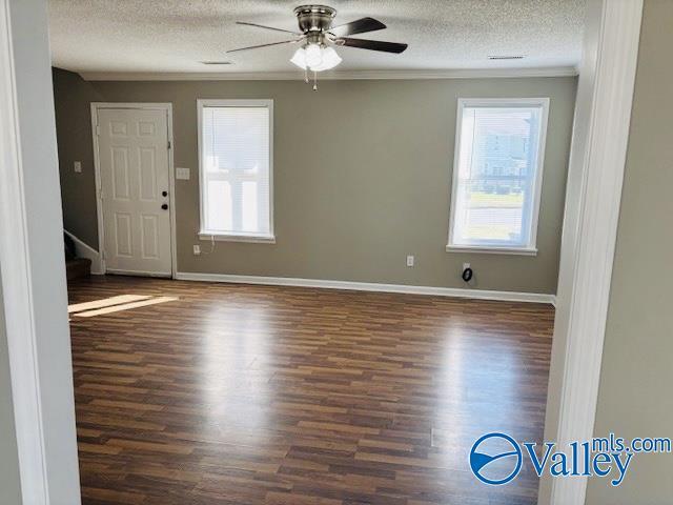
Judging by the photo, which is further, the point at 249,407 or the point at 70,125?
the point at 70,125

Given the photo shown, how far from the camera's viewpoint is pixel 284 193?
5691mm

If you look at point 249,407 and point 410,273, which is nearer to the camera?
point 249,407

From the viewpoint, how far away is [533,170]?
5141mm

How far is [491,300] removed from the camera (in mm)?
5418

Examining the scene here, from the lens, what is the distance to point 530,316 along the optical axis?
489 cm

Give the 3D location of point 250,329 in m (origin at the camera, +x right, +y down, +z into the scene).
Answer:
(-0.77, 0.69, 4.31)

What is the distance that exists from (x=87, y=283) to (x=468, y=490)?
5173 mm

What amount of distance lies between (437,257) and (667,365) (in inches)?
175

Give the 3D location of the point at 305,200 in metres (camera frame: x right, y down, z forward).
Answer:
(-0.37, -0.61, 5.67)

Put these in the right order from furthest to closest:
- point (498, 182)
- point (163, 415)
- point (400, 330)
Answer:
point (498, 182) > point (400, 330) > point (163, 415)

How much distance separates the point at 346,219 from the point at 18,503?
4610 mm

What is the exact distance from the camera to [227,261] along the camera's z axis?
19.7 feet

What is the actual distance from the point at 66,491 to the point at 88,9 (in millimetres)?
3003

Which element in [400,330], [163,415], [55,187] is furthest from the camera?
[400,330]

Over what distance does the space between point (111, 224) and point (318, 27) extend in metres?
4.30

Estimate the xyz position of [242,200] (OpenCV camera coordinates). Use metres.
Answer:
(-1.15, -0.63, 5.84)

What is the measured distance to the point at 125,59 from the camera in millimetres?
4824

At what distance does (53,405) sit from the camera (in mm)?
1226

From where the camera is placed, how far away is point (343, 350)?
386 centimetres

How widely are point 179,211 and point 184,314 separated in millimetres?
1726

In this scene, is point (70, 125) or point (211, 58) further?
point (70, 125)

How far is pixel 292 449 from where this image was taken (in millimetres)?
2488
